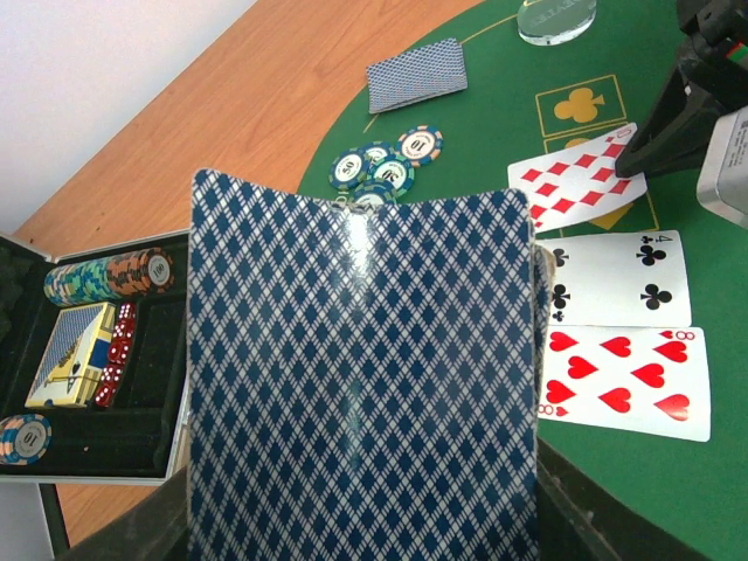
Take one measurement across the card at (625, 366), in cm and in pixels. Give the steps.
Actual size ~ 5.5 cm
Edges: (624, 429), (626, 329)
Apparent size = sqrt((626 - 624)**2 + (429 - 329)**2) = 100 px
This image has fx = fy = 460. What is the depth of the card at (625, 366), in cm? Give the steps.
Distance from the camera = focal length * actual size / apparent size = 460 * 5.5 / 100 = 25.3 cm
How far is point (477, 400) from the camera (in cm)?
6.8
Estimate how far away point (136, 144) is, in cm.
54.7
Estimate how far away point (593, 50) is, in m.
0.35
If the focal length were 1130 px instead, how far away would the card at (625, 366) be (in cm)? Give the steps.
Distance from the camera = focal length * actual size / apparent size = 1130 * 5.5 / 100 = 62.1 cm
